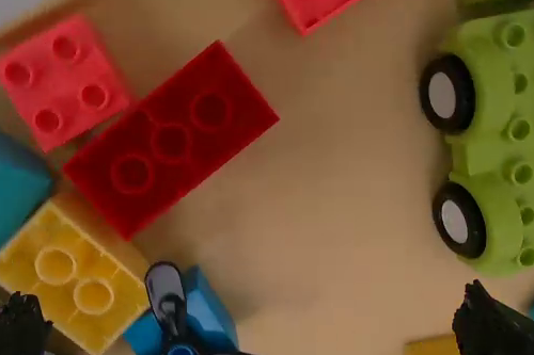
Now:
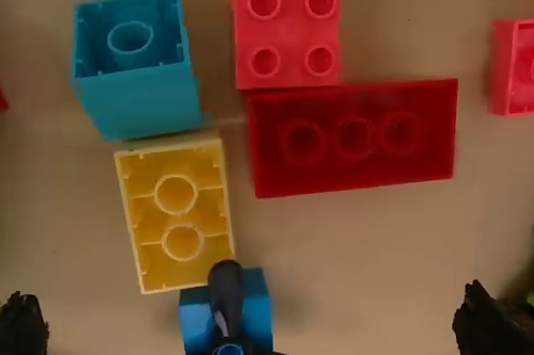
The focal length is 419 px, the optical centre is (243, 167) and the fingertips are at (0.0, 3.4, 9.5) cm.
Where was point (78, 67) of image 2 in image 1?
out of view
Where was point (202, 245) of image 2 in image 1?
[111, 288]
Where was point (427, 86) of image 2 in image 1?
[200, 61]
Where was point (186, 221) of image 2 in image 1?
[83, 279]
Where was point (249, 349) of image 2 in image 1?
[200, 349]
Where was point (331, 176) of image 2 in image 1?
[175, 182]
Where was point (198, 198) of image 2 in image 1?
[76, 256]
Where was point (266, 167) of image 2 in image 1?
[114, 211]
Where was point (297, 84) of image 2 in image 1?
[87, 126]
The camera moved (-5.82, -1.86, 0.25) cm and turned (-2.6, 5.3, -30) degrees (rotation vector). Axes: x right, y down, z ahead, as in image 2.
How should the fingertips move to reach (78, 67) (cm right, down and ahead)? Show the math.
Match in image 1: out of view, so can't triangulate
Estimated depth ≈ 11.5 cm
Right of the camera = (x - centre x) * depth / focal length = (78 - 243) * 11.5 / 419 = -4.5 cm
Down from the camera = (y - centre y) * depth / focal length = (67 - 167) * 11.5 / 419 = -2.7 cm
Offset = (right, down, depth) - fingertips = (-4.5, -2.7, 11.5) - (0.0, 3.4, 9.5) = (-4.5, -6.1, 2.0) cm
Would closing now pinch that exact spot? no
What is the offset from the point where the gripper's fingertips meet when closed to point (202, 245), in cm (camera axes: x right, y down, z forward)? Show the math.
Match in image 1: (111, 288)
Lens distortion: small
Corrected for the turn = (111, 288) rotated by (2.6, -5.3, 30) degrees = (30, 178)
Parallax in x = 30 - 202 = -172 px
Pixels from centre = 30 - 243 = -213 px
Depth = (focal length * move right - pixels from centre * move ahead) / parallax = (419 * (-5.82) - (-213) * 0.25) / (-172) = (-2438.58 - (-53.25)) / (-172) = -2385.33 / (-172) = 13.9 cm
Right of the camera = (x - centre x) * depth / focal length = (202 - 243) * 13.9 / 419 = -1.4 cm
Down from the camera = (y - centre y) * depth / focal length = (245 - 167) * 13.9 / 419 = 2.6 cm
Offset = (right, down, depth) - fingertips = (-1.4, 2.6, 13.9) - (0.0, 3.4, 9.5) = (-1.4, -0.8, 4.4) cm
Would closing now pinch that exact spot? no
